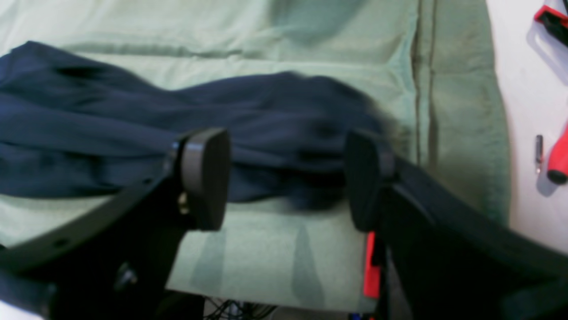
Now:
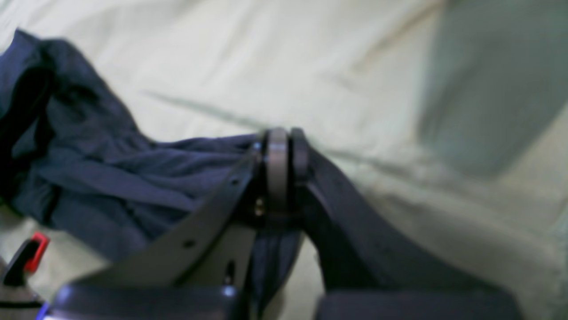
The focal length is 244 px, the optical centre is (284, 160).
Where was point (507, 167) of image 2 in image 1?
[341, 29]
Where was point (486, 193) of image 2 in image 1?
[326, 54]
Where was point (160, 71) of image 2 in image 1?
[41, 23]
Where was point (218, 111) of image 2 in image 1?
[100, 44]
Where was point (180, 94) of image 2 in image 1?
[63, 38]
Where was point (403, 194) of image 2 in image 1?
[262, 71]
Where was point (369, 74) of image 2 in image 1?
out of view
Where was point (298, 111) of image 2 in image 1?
[169, 26]
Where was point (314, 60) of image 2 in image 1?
out of view
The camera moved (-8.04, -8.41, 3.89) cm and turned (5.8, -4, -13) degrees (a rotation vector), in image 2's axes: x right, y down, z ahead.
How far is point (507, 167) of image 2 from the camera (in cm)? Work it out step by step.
Same point in image 1: (341, 29)
Lens distortion: small
Without the rotation = (341, 29) rotated by (-5.8, 4, 13) degrees = (381, 74)
Disparity in x = 381 − 507 = -126 px
Pixels from centre = 381 − 284 = 97 px
Depth = (focal length × move right − pixels from centre × move ahead) ÷ disparity = (244 × (-8.04) − 97 × 3.89) ÷ (-126) = (-1961.76 − 377.33) ÷ (-126) = -2339.09 ÷ (-126) = 18.6 cm
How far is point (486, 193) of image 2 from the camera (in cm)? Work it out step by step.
Same point in image 1: (326, 54)
Lens distortion: small
Without the rotation = (326, 54) rotated by (-5.8, 4, 13) degrees = (362, 94)
Disparity in x = 362 − 486 = -124 px
Pixels from centre = 362 − 284 = 78 px
Depth = (focal length × move right − pixels from centre × move ahead) ÷ disparity = (244 × (-8.04) − 78 × 3.89) ÷ (-124) = (-1961.76 − 303.42) ÷ (-124) = -2265.18 ÷ (-124) = 18.3 cm
